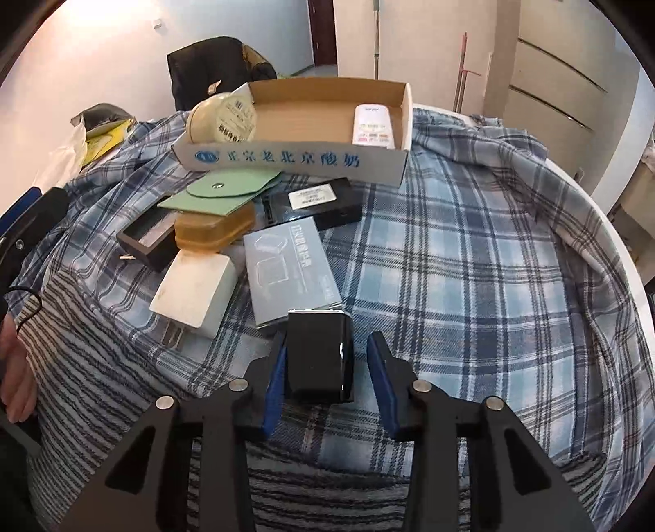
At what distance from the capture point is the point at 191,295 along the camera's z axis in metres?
0.132

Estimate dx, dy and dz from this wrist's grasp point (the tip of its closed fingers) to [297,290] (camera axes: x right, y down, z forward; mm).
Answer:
(-16, -27, 2)

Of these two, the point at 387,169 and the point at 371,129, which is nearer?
the point at 387,169

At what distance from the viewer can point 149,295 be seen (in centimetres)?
15.8

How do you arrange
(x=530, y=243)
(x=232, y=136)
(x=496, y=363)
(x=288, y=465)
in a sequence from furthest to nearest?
(x=232, y=136)
(x=530, y=243)
(x=496, y=363)
(x=288, y=465)

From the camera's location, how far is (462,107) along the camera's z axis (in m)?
1.140

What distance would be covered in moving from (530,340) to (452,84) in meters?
1.608

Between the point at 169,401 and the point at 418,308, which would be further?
the point at 418,308

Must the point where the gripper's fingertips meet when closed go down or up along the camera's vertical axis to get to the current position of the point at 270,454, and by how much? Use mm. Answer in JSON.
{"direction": "down", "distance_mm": 48}

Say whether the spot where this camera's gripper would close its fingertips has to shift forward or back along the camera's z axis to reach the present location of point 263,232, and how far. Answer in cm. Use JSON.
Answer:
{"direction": "forward", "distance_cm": 2.5}

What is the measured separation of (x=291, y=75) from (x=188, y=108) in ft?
8.164

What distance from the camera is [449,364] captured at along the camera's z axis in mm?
123

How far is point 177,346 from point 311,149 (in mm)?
176

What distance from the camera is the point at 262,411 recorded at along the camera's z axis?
6.6cm

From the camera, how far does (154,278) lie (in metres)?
0.166

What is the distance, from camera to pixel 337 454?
101mm

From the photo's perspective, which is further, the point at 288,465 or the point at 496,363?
the point at 496,363

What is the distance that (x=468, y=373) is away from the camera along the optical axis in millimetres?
118

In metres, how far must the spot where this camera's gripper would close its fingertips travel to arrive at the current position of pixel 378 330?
0.030

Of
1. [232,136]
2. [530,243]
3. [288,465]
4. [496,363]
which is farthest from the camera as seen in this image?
[232,136]

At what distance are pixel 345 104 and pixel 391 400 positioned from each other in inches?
13.82

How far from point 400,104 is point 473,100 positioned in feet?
4.533

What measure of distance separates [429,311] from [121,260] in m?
0.259

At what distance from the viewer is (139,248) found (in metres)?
0.146

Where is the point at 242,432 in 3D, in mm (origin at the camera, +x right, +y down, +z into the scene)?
(-24, 46, 59)

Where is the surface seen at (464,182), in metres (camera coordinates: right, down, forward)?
(0.133, -0.087, 0.205)

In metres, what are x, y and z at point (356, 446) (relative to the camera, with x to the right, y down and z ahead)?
(0.015, 0.087, 0.103)
